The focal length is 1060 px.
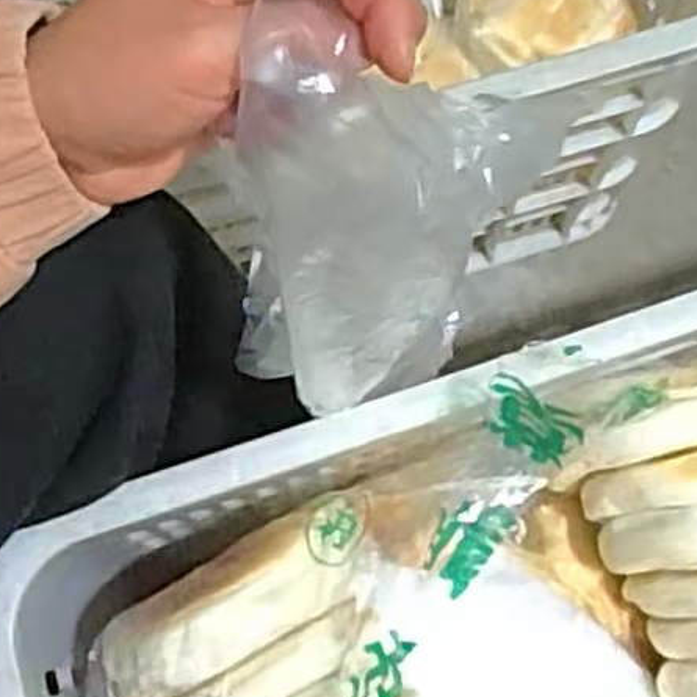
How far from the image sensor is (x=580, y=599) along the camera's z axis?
0.531 metres

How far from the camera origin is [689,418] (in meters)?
0.482

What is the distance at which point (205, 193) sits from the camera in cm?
48.5

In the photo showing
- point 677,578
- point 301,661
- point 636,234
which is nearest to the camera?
point 301,661

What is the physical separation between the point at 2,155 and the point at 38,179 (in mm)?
12

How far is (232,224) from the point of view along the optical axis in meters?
0.495

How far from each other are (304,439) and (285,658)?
0.084 m

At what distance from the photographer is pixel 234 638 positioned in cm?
42.8

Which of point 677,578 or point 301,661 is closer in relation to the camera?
point 301,661

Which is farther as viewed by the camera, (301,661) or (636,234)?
(636,234)

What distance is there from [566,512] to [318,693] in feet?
0.576

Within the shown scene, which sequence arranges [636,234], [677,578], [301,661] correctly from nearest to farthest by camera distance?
[301,661] → [677,578] → [636,234]

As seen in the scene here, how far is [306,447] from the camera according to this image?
1.479 ft

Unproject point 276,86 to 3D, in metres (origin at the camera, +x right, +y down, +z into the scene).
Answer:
(-0.019, -0.070, 0.276)

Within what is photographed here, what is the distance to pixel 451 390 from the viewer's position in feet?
1.495

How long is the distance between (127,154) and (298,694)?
0.777 ft

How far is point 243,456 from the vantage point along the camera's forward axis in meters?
0.449

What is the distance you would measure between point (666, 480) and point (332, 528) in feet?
0.505

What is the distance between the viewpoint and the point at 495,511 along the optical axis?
405 mm

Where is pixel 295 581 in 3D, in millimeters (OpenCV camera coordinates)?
(-21, 91, 440)

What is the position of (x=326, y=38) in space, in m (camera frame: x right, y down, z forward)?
(-0.006, -0.086, 0.285)

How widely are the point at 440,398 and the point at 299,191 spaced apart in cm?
17.1
